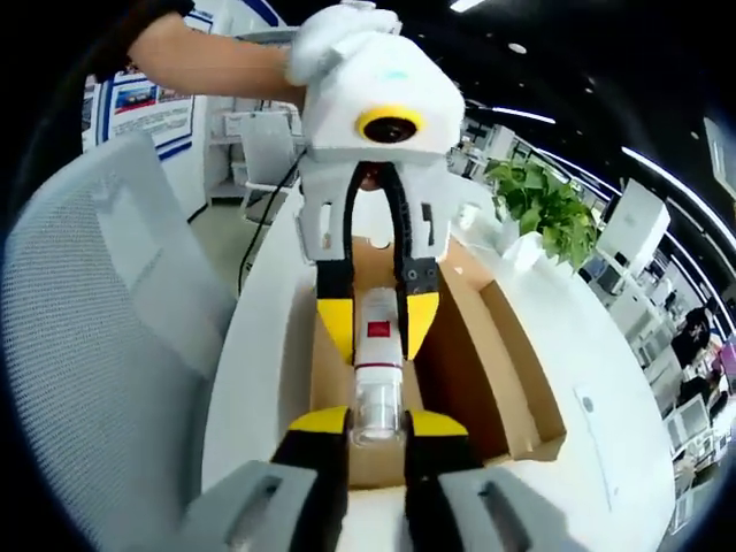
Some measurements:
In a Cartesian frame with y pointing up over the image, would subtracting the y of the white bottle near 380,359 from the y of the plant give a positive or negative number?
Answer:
Positive.
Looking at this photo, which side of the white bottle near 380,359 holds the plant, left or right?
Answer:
Right.
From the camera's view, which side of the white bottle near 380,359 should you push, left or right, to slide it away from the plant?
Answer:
Right.
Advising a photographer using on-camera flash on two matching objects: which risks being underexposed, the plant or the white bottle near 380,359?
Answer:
The plant.
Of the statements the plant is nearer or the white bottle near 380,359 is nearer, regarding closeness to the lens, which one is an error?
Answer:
The plant is nearer.
